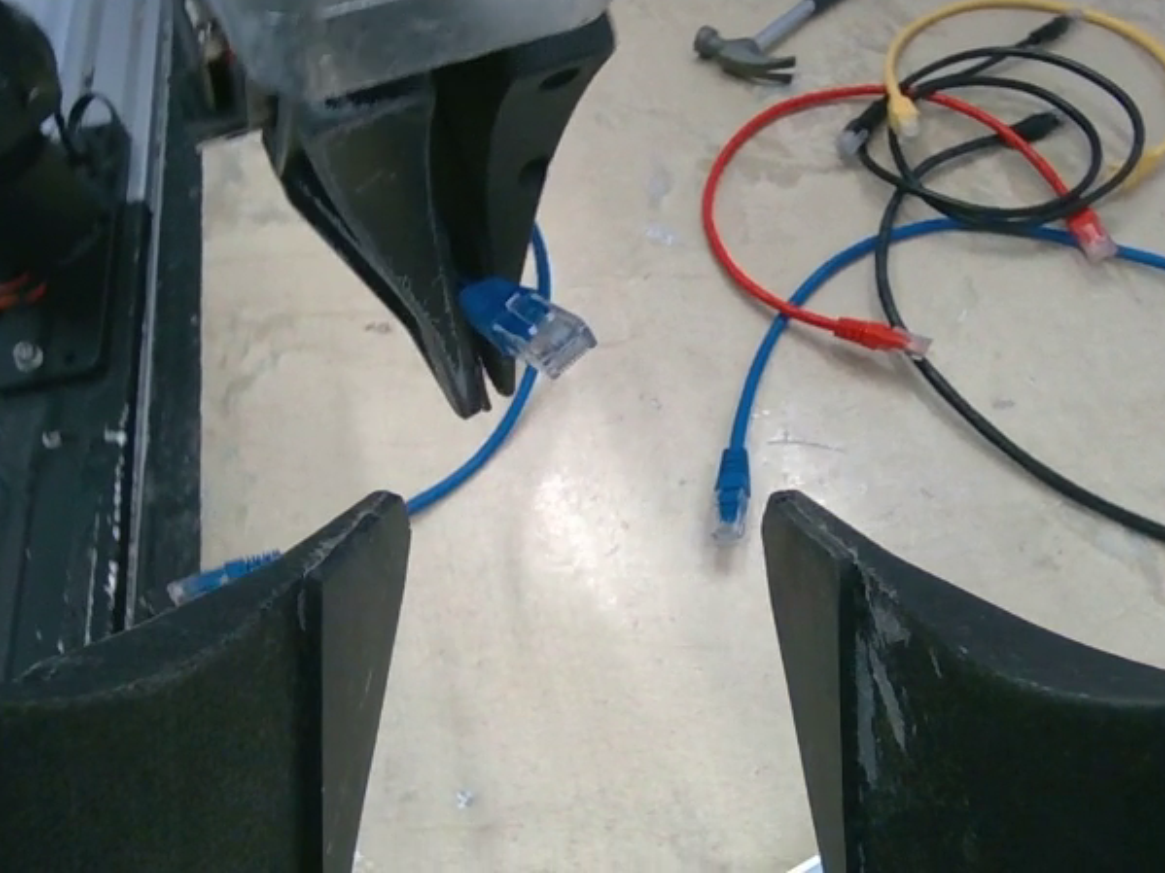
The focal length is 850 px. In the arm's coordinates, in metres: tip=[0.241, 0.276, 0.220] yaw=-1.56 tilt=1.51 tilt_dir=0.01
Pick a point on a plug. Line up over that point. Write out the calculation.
Plug: pixel (514, 317)
Where the gripper would land: (613, 844)
Gap right in the picture ≈ -0.013 m
Gap up in the picture ≈ 0.051 m
Picture right, in the arm's axes = (cos(yaw), sin(yaw)) = (cos(-1.56), sin(-1.56)) = (0.011, -1.000)
Picture up, in the arm's axes = (-sin(yaw), cos(yaw)) = (1.000, 0.011)
Move = gap right × picture right + gap up × picture up = -0.013 × (0.011, -1.000) + 0.051 × (1.000, 0.011) = (0.051, 0.014) m
Target = tip + move = (0.241, 0.276) + (0.051, 0.014) = (0.292, 0.290) m
Distance to move = √(0.051² + 0.014²) = 0.053 m
Lined up to begin with (within 0.02 m)? 0.053 ≥ 0.02, so no
